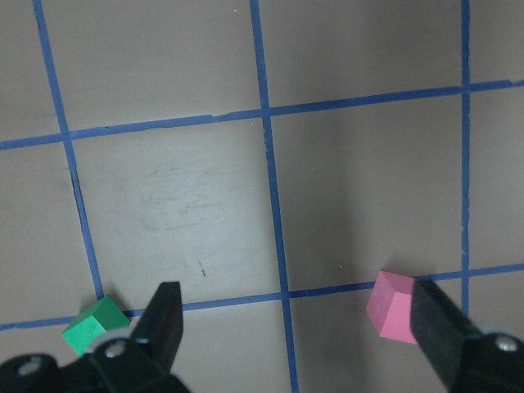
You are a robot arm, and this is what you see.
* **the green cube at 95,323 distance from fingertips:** 38.2 centimeters
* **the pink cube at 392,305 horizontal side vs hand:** right
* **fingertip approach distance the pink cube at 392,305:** 26.4 centimeters
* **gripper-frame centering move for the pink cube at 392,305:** 12.6 centimeters right, then 14.7 centimeters down
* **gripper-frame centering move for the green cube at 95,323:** 22.2 centimeters left, then 17.1 centimeters down
